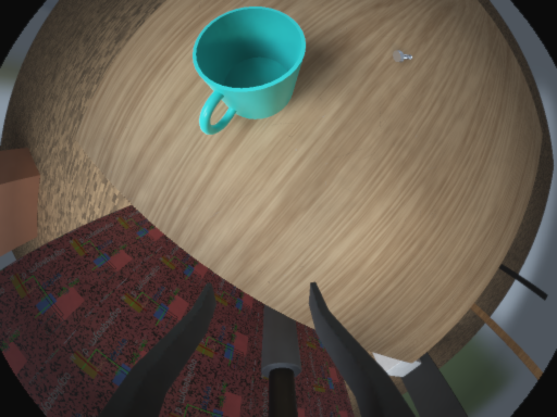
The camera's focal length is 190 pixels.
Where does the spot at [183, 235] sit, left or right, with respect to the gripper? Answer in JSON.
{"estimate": "left"}

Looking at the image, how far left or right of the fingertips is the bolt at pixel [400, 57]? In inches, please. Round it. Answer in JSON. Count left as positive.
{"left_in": -7}

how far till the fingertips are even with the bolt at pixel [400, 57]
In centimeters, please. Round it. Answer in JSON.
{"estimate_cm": 11}

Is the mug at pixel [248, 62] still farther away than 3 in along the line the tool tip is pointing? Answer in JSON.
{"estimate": true}

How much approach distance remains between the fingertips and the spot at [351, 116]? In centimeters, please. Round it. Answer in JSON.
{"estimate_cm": 13}

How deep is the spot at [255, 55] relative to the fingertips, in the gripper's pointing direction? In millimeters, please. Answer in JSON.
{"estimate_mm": 119}

